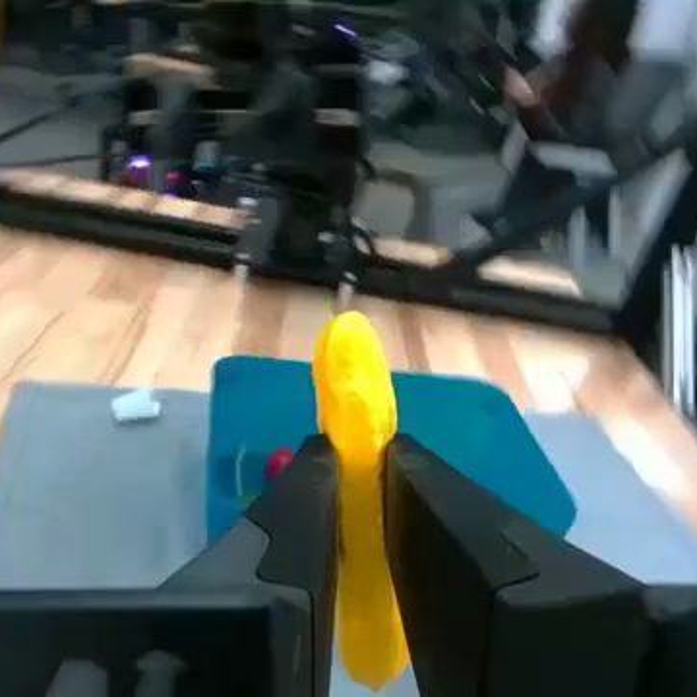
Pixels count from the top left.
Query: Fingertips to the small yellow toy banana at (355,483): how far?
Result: ~0.9 cm
